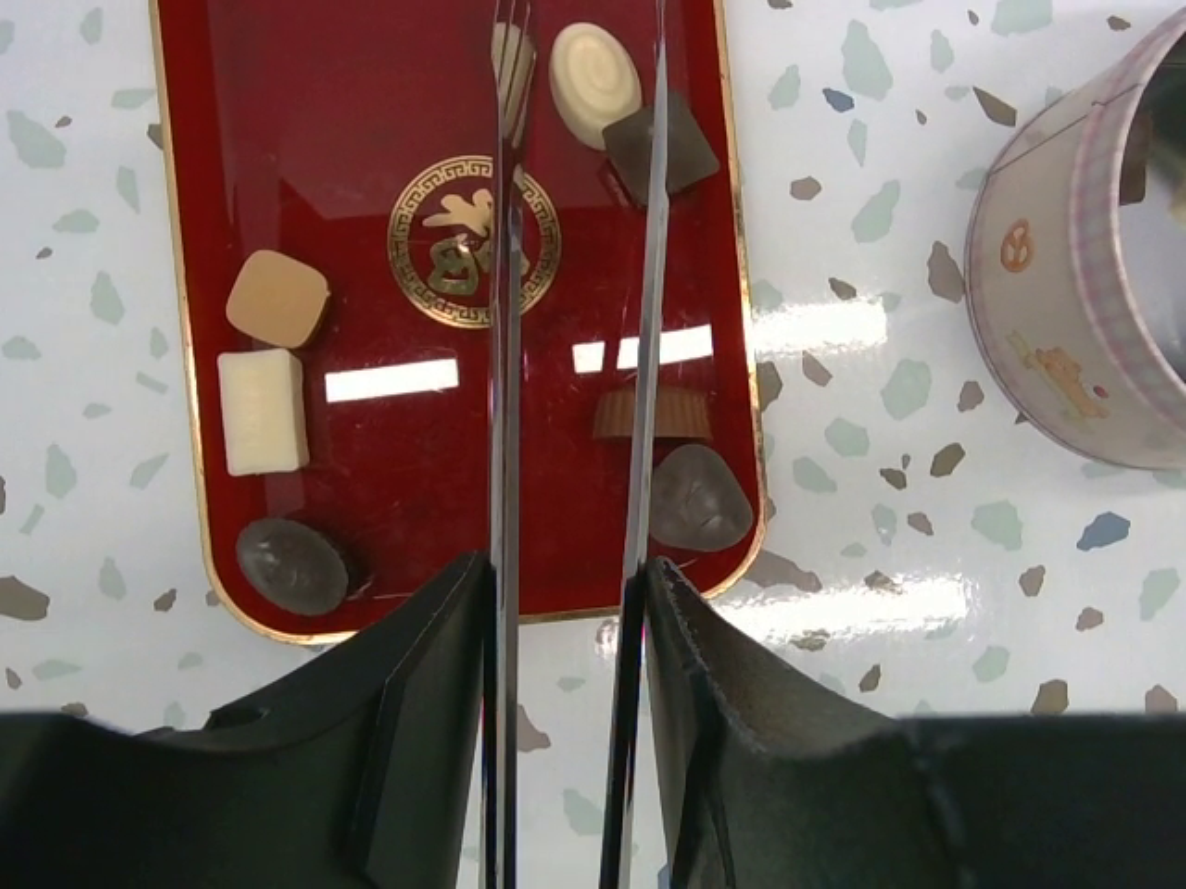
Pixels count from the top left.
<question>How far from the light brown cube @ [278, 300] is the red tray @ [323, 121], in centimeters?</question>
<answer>6.1 cm</answer>
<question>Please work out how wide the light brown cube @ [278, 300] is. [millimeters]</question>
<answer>Probably around 28 mm.</answer>
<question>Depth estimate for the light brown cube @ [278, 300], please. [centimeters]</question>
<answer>Depth: 21.7 cm.</answer>
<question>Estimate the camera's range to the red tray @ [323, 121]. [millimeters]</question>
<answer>Around 228 mm.</answer>
